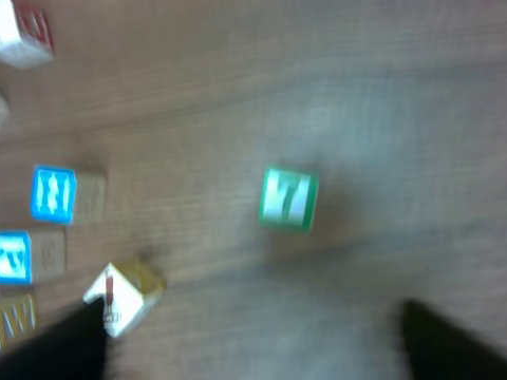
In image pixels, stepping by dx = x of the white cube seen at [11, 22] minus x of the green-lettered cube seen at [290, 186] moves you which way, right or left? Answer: left
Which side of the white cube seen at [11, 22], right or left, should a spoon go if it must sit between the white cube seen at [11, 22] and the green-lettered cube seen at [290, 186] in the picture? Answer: right
